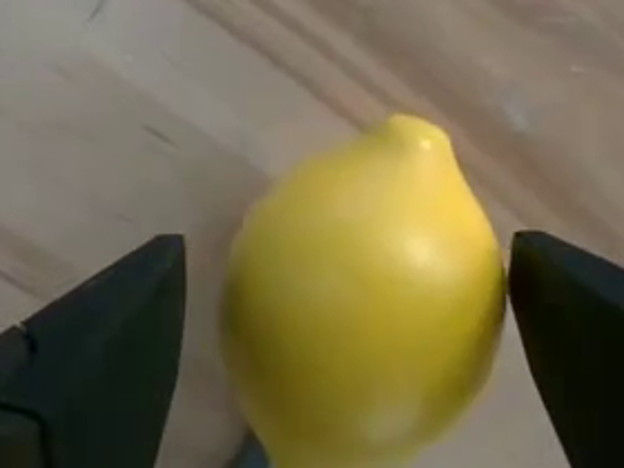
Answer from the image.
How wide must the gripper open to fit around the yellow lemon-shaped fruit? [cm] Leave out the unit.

4.3

